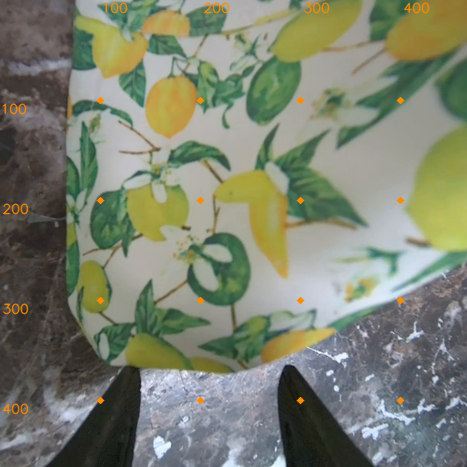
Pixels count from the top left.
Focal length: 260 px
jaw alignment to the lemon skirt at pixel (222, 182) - 0.5 cm right, 6.6 cm up
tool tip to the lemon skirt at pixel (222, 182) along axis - 1.4 cm
